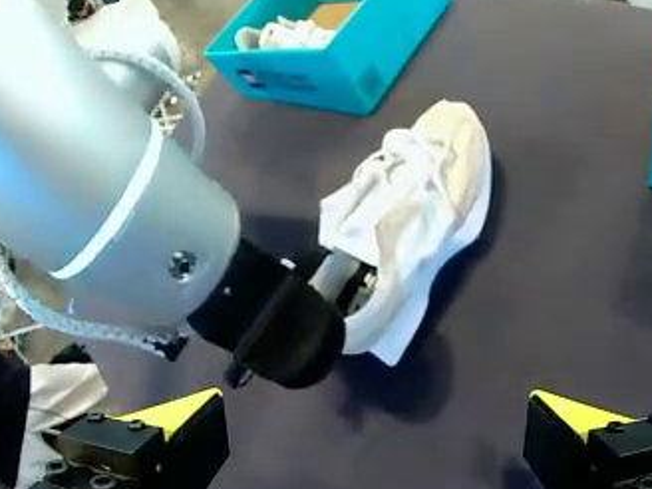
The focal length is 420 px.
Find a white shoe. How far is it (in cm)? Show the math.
Position in the image: (412, 201)
Edges: (341, 188), (450, 257)
Apparent size = √((450 − 341)² + (257 − 188)²) = 129 px
True size ≈ 13.1 cm
Depth = focal length × true size / apparent size = 420 × 13.1 / 129 = 42.7 cm
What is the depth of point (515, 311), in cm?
40.2
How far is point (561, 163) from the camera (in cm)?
44.5
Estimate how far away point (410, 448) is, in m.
0.39
